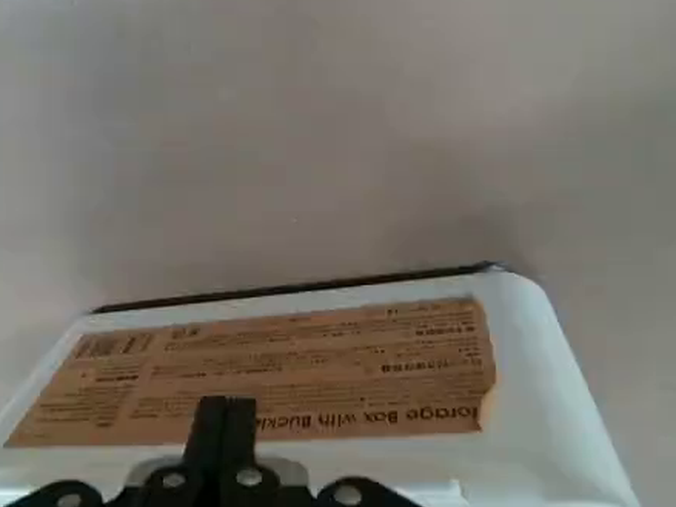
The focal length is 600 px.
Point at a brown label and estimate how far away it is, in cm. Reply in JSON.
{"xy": [393, 369], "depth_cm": 17.8}
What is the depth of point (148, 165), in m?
0.225
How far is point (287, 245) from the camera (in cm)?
23.1
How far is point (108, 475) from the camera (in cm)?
16.3
